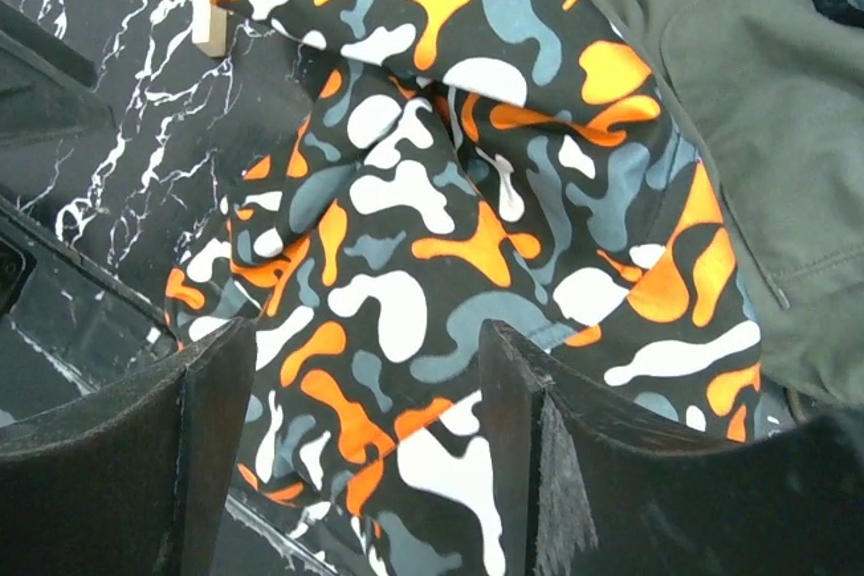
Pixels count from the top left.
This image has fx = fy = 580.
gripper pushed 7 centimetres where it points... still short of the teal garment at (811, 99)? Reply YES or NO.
YES
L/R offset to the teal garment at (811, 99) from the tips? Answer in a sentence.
Relative to the jaws, the side-to-side position of the teal garment at (811, 99) is 18.9 centimetres to the right.
